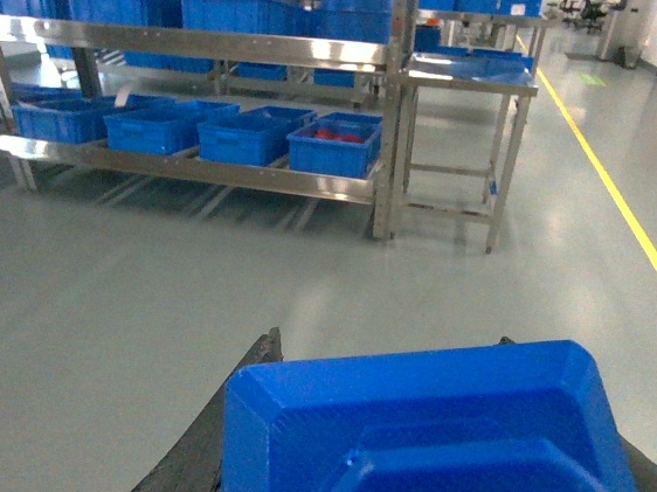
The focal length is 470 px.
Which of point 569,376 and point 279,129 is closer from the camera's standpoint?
point 569,376

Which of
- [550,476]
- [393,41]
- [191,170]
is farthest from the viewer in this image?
[191,170]

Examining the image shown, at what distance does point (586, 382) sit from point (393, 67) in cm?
197.0

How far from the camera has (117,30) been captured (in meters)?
1.946

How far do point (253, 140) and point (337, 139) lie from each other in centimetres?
45.8

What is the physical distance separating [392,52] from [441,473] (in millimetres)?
1972

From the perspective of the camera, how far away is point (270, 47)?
1.829m

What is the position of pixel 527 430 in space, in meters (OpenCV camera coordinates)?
(0.025, 0.024, 0.058)

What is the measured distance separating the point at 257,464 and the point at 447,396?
0.026 metres

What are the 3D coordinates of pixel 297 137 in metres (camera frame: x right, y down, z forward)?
(-0.133, -0.468, 2.044)

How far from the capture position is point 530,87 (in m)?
1.824

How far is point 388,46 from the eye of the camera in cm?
184.1

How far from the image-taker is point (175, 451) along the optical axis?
7.3cm

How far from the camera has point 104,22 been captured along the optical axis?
1.972m

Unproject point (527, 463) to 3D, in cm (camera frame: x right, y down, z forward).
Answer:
(2.3, 2.5, 5.2)

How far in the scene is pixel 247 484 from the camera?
6.1 cm

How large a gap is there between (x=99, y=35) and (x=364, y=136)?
123.4 cm

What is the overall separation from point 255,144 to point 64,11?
3.212 feet

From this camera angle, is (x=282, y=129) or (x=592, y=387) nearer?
(x=592, y=387)

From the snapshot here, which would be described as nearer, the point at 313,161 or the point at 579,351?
the point at 579,351

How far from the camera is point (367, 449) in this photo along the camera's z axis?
2.36 inches

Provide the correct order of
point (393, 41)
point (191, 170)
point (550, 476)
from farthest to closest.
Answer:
point (191, 170), point (393, 41), point (550, 476)

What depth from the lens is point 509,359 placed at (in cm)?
6.3
